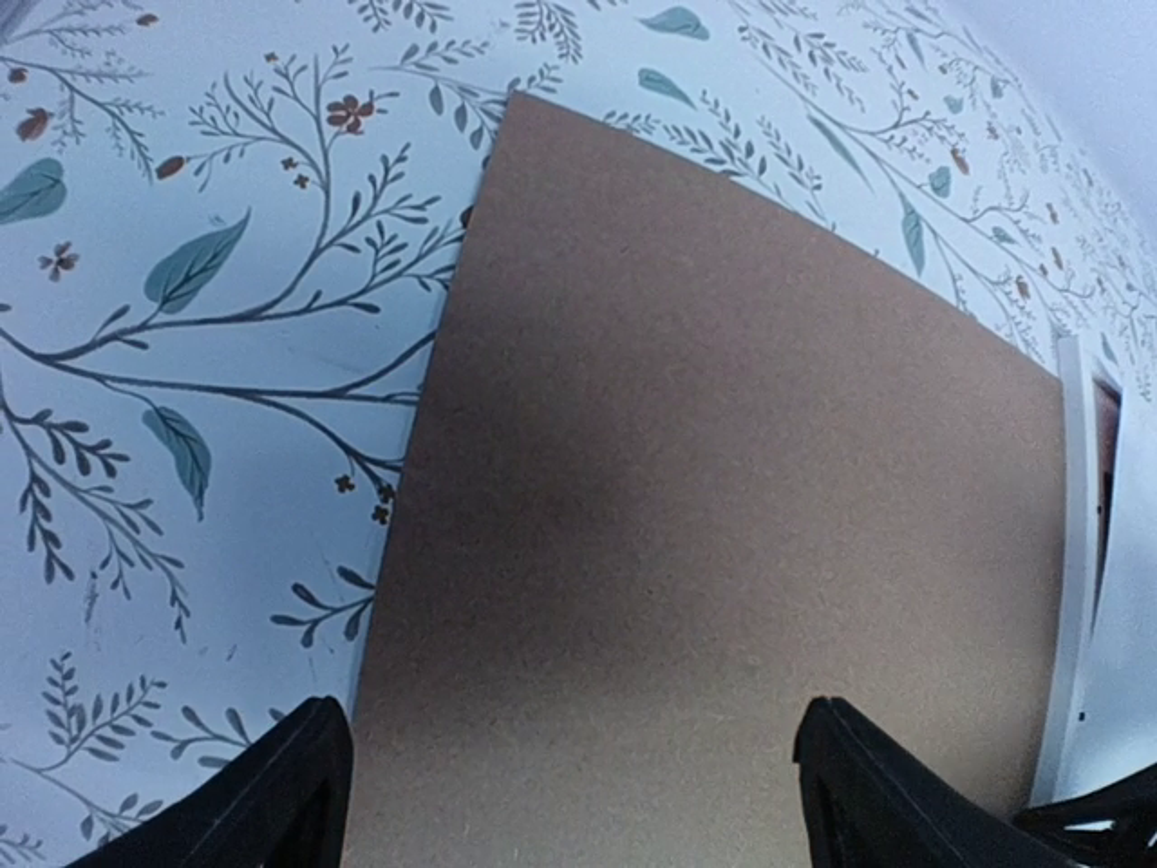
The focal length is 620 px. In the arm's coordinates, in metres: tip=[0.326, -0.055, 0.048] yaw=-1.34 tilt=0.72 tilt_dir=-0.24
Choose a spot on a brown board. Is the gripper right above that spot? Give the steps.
Brown board: pixel (729, 480)
Going straight down, the gripper lands at: (502, 680)
Offset right in the picture: about 0.065 m
Offset up in the picture: about 0.049 m
Picture right, in the arm's axes = (cos(yaw), sin(yaw)) = (cos(-1.34), sin(-1.34)) = (0.229, -0.973)
Picture up, in the arm's axes = (-sin(yaw), cos(yaw)) = (0.973, 0.229)
Move = offset right * picture right + offset up * picture up = 0.065 * (0.229, -0.973) + 0.049 * (0.973, 0.229) = (0.063, -0.052) m
Goal = tip + move = (0.326, -0.055) + (0.063, -0.052) = (0.389, -0.107) m
Length of the move = sqrt(0.063^2 + (-0.052)^2) = 0.082 m
Lined up (within 0.02 m)? 0.082 >= 0.02, so no
